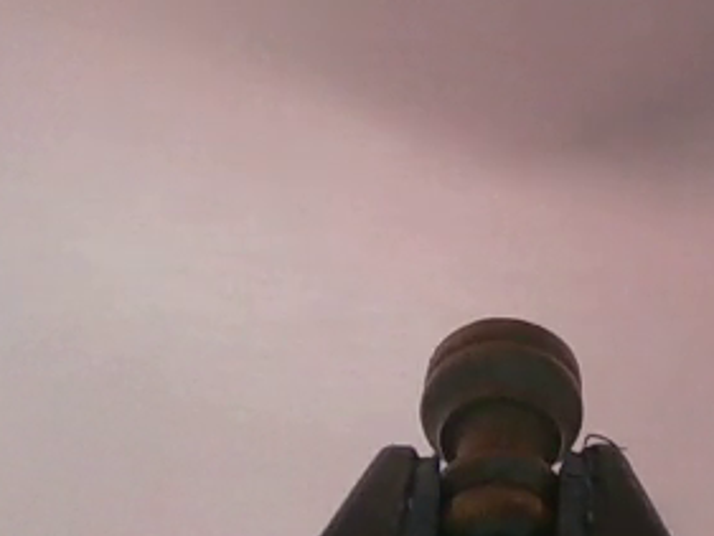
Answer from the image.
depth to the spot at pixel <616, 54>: 11.7 centimetres
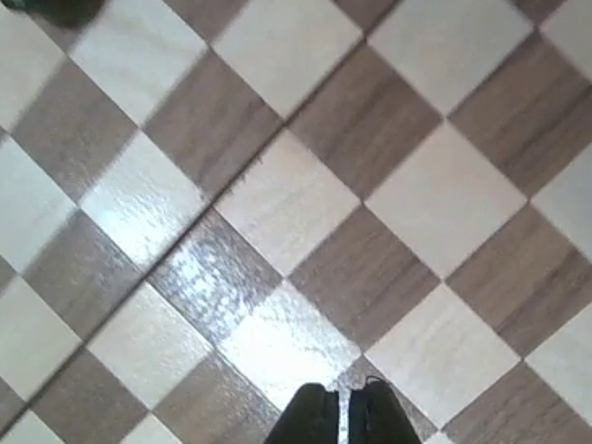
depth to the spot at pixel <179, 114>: 17.5 centimetres
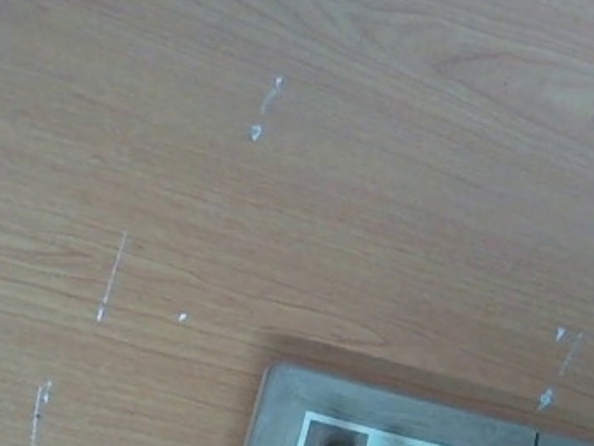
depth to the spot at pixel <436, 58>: 40.0 centimetres
